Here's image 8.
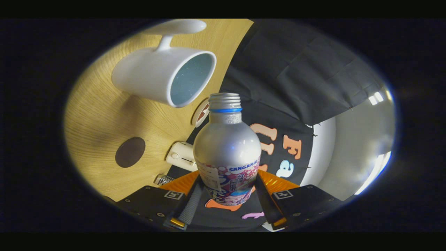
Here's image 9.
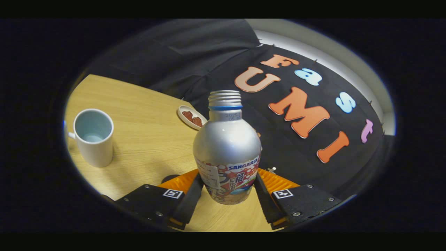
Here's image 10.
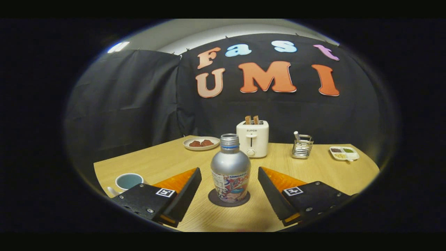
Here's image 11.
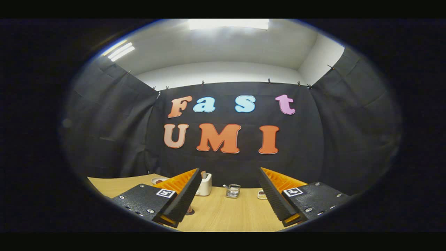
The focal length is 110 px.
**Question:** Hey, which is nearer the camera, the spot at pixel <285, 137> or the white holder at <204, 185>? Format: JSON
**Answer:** {"result": "white holder at <204, 185>"}

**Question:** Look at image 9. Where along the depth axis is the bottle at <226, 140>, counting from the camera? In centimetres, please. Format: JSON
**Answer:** {"result_cm": 8.8}

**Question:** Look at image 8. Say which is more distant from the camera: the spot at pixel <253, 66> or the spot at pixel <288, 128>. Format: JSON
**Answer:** {"result": "spot at pixel <288, 128>"}

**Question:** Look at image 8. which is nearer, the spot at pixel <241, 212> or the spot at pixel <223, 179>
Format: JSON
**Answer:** {"result": "spot at pixel <223, 179>"}

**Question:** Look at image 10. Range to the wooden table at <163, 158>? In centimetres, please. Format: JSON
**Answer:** {"result_cm": 47.0}

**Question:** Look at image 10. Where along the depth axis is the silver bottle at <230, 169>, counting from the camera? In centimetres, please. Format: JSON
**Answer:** {"result_cm": 17.9}

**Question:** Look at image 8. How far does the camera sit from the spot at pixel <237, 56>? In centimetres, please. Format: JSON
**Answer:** {"result_cm": 68.1}

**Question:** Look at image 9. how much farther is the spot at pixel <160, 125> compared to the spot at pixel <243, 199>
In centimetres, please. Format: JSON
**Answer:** {"result_cm": 24.2}

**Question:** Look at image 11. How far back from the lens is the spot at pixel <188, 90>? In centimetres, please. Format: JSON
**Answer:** {"result_cm": 126.6}

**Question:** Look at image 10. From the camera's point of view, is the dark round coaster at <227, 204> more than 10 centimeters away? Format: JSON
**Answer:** {"result": true}

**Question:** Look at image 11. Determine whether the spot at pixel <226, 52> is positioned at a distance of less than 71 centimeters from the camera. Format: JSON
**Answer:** {"result": false}

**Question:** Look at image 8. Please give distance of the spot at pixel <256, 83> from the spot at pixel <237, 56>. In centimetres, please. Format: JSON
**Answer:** {"result_cm": 31.8}

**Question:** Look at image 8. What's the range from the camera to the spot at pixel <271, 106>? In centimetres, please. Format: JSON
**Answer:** {"result_cm": 104.7}

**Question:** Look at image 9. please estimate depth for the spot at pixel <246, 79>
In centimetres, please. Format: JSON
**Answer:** {"result_cm": 87.7}

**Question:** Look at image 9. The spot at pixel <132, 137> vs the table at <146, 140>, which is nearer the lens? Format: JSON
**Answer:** {"result": "spot at pixel <132, 137>"}

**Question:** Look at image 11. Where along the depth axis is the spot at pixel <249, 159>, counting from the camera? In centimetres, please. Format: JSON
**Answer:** {"result_cm": 96.1}

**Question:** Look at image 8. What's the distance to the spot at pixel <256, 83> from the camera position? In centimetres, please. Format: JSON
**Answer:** {"result_cm": 87.6}

